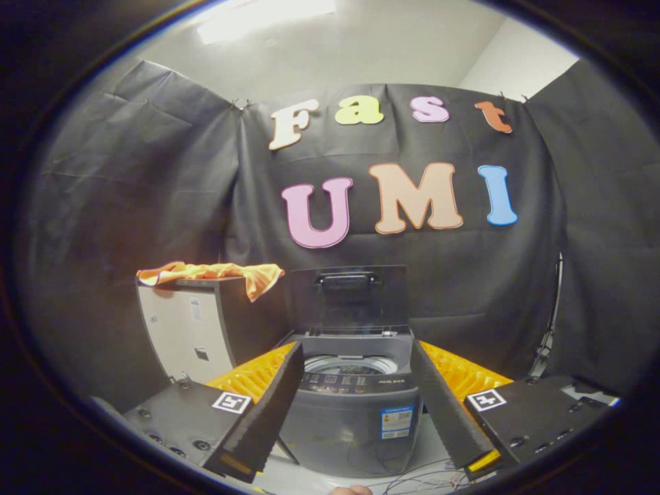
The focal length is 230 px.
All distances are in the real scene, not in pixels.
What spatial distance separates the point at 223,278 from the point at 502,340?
3.423ft

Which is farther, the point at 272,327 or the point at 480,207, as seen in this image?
the point at 480,207

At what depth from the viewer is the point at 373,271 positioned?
61.4 centimetres

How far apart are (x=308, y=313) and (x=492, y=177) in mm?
932

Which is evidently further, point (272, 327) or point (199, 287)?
point (272, 327)

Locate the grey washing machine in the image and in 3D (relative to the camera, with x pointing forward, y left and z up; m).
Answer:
[357, 413], at (0.303, -0.035, -0.349)

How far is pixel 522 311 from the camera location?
0.653 meters

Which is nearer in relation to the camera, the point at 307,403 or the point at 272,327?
the point at 307,403

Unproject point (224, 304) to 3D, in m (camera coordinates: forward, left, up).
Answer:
(0.399, 0.213, -0.125)

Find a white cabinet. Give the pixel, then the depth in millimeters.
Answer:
(188,333), 416 millimeters

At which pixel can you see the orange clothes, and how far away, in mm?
(212, 273), 457 mm

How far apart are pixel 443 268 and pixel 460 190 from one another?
1.182ft

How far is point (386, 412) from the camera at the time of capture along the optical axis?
0.296 meters

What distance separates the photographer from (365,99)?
0.879 meters

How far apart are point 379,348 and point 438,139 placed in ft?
3.087

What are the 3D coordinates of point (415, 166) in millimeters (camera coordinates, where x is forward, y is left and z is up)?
(789, -325, 370)

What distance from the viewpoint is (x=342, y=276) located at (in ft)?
2.067

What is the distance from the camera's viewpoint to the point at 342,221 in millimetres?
858

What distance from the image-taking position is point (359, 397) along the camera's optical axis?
1.019ft

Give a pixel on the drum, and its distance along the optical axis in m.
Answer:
[348, 364], 0.557 m

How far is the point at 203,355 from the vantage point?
0.411 m
